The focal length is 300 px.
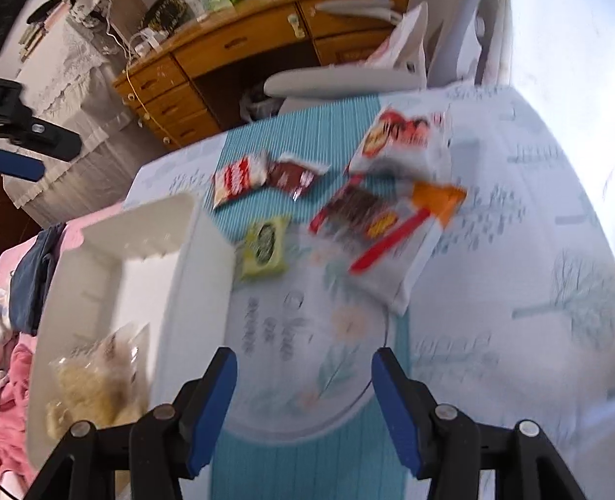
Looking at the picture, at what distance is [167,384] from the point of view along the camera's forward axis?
0.579ft

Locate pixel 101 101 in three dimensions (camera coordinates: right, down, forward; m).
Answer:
(-0.922, -0.702, 1.004)

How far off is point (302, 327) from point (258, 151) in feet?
0.81

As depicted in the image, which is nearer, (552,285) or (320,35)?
(552,285)

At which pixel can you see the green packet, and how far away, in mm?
[264,247], 280 mm

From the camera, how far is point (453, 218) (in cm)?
25.3

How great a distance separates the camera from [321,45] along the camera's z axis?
841 mm

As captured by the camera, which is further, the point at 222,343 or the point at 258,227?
the point at 258,227

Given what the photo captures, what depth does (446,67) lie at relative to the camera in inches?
15.99

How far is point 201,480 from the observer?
18.4cm

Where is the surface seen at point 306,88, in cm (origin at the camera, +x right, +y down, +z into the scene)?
(-0.2, -23.9, 39.8)

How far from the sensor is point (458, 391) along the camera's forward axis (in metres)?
0.18

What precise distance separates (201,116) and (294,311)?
1.17 meters

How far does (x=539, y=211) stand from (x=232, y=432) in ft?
1.16

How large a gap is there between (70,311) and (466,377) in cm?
44.7

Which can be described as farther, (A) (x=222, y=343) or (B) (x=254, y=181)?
(B) (x=254, y=181)

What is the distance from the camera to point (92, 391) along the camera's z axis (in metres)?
0.20

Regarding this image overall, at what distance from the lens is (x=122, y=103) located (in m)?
1.10
